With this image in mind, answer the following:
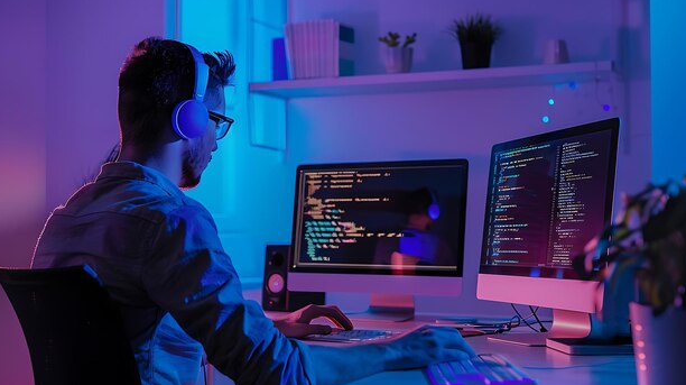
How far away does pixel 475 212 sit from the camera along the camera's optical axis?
3.04m

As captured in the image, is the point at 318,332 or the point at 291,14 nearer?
the point at 318,332

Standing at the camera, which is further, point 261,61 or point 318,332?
point 261,61

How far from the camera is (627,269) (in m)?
0.90

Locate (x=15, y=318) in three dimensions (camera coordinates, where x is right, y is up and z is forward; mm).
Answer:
(-1192, -456, 3049)

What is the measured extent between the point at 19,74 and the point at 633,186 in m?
2.22

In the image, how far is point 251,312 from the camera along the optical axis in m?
1.39

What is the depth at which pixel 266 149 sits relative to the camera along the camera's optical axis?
326cm

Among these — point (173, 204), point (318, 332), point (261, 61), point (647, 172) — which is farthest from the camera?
point (261, 61)

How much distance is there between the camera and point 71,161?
2.99 m

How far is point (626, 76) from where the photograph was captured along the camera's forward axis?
9.26 ft

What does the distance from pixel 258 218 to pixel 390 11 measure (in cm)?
94

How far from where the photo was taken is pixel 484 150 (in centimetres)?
304

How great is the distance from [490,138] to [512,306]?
2.13 feet

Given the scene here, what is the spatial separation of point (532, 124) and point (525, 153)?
79cm

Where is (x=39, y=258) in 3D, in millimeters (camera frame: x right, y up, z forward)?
(-566, -123, 1565)

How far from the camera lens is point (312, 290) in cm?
264

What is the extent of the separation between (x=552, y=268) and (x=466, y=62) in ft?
3.61

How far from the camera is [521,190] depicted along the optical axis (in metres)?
2.19

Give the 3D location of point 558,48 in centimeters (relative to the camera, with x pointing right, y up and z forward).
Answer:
(72, 48, 279)

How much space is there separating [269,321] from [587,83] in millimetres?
1838

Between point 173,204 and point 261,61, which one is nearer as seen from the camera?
point 173,204

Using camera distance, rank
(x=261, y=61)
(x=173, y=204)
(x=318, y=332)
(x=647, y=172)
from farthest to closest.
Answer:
(x=261, y=61) → (x=647, y=172) → (x=318, y=332) → (x=173, y=204)
